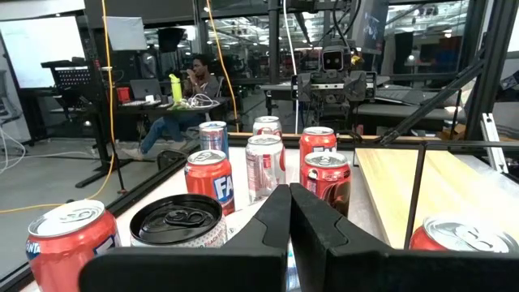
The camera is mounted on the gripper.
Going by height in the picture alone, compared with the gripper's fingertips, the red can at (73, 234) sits lower.
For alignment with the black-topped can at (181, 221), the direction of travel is left.
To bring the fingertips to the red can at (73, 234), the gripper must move 16.6cm to the left, 8.4cm down and 8.0cm forward.
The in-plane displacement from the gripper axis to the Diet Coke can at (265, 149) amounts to 0.5cm to the left and 8.6cm down.
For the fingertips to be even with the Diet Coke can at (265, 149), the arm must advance 28.8cm.
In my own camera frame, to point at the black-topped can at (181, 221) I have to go down.
